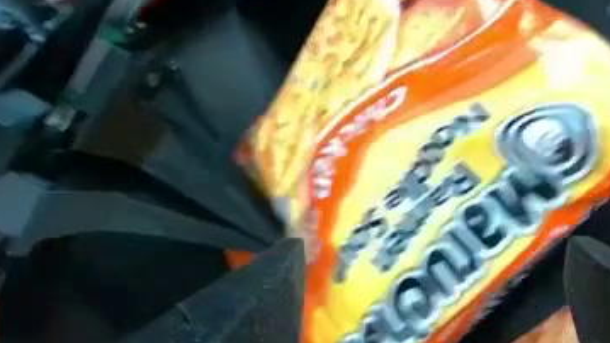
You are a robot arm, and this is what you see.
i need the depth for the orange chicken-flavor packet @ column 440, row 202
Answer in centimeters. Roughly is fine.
14 centimeters

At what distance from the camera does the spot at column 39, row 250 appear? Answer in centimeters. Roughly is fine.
26 centimeters

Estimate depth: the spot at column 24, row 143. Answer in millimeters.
175 millimeters

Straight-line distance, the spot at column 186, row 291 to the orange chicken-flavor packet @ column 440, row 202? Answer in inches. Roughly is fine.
5 inches

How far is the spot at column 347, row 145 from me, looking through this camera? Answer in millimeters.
167 millimeters

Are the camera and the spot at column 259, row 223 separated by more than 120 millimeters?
Yes

